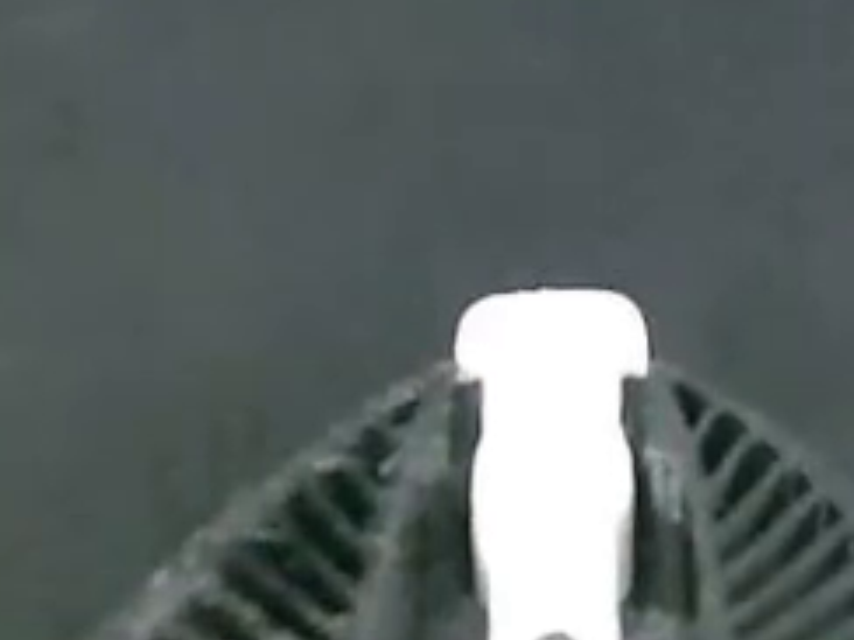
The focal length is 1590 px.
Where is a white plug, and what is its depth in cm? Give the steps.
Location: (554, 358)
Endpoints: (470, 514), (631, 514)
Apparent span = 631 - 470 = 161 px
True span ≈ 1.2 cm
Distance from the camera = focal length · true span / apparent span = 1590 · 1.2 / 161 = 11.9 cm
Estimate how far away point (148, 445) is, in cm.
16.7
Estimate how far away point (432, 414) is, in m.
0.124
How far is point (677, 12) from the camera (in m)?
0.183
